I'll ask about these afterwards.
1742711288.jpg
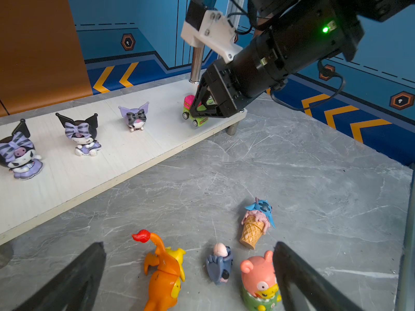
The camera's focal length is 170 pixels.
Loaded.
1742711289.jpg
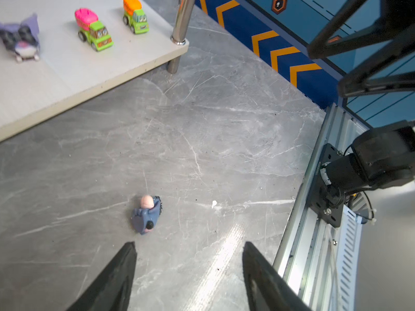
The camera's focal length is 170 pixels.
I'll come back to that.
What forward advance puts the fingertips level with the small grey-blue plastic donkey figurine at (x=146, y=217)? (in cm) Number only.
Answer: 9.9
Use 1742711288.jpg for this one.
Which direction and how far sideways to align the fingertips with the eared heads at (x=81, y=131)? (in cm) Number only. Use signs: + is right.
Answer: -14.2
